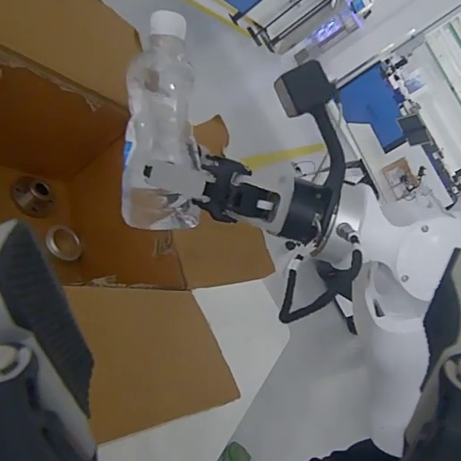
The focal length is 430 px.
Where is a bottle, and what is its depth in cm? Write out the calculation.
Location: (158, 134)
Edge pixels: (160, 229), (163, 11)
Size in pixels = sqrt((163 - 160)^2 + (229 - 11)^2) = 218 px
Real size: about 18.2 cm
Distance = focal length * real size / size in pixels = 430 * 18.2 / 218 = 35.9 cm
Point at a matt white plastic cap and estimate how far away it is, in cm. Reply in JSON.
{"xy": [162, 22], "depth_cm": 34.7}
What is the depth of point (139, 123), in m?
0.36
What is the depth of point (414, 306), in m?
0.40
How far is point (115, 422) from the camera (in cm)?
30.5
